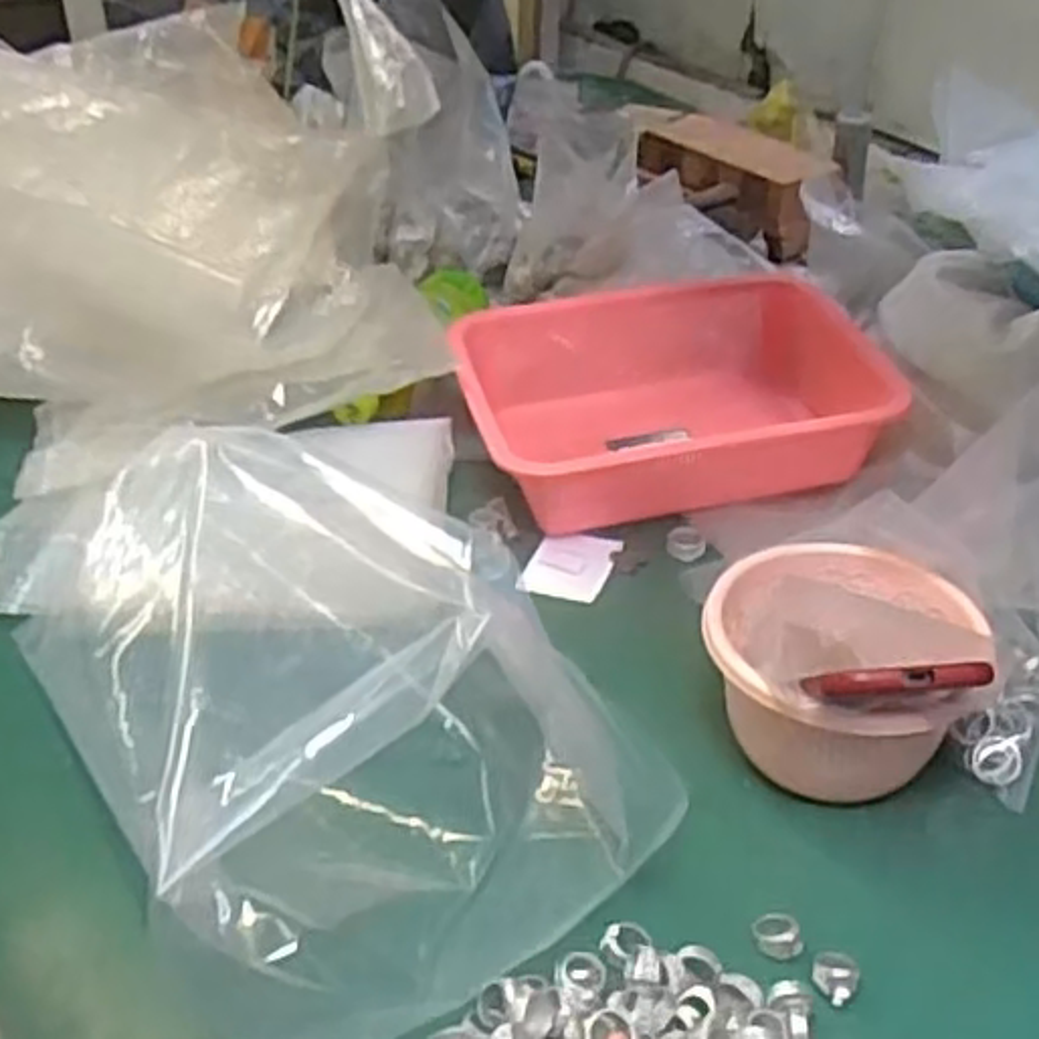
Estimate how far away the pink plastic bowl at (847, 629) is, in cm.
66.1
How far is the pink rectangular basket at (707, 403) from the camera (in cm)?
94.5
